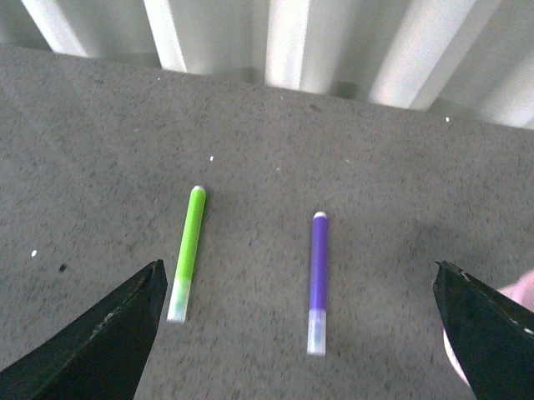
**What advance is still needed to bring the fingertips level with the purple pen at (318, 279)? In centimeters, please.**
roughly 15.3 centimeters

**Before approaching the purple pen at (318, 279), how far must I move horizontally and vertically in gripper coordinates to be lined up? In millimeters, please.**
38 millimeters right, 143 millimeters down

